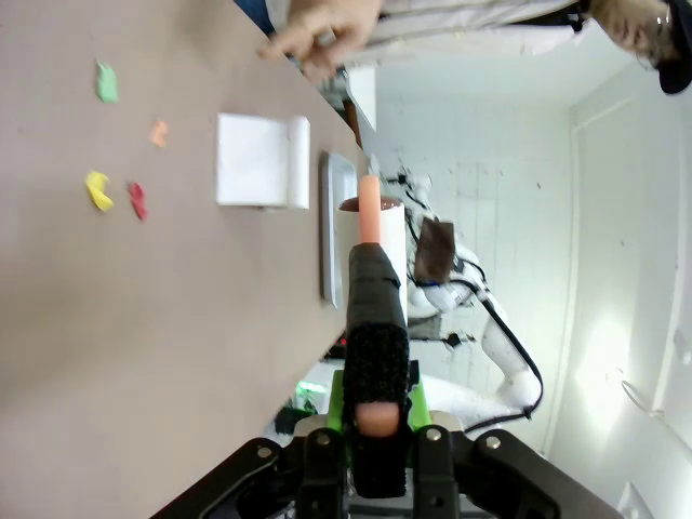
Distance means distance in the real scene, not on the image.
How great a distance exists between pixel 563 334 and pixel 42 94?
4.343 m

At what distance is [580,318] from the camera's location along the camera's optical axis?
3.332 m

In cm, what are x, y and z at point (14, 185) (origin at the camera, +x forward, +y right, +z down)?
(17.5, -20.3, -4.9)

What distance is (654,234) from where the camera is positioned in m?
2.070

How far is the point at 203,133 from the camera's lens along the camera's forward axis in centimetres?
39.2

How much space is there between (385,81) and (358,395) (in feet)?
13.169

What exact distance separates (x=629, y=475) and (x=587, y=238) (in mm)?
2169

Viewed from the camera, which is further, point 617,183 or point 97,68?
point 617,183

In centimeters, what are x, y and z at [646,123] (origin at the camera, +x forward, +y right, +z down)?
(205.8, 210.7, -99.6)

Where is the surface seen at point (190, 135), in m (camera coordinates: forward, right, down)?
(0.366, -0.159, -0.133)

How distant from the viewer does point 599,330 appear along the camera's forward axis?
9.507 feet

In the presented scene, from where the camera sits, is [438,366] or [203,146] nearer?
[203,146]

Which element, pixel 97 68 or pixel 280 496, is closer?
pixel 280 496

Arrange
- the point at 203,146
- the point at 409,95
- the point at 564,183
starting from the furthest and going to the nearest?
the point at 409,95
the point at 564,183
the point at 203,146

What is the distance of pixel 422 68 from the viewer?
3255 millimetres

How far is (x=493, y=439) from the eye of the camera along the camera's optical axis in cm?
9.3

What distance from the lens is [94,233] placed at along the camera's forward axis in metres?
0.251

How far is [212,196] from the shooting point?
0.418 m

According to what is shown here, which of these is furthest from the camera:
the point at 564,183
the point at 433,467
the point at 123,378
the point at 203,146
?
the point at 564,183

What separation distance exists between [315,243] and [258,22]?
0.466 meters

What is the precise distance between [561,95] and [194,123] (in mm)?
3826

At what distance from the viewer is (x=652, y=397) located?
1.927 metres

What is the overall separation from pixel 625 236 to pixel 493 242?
57.18 inches
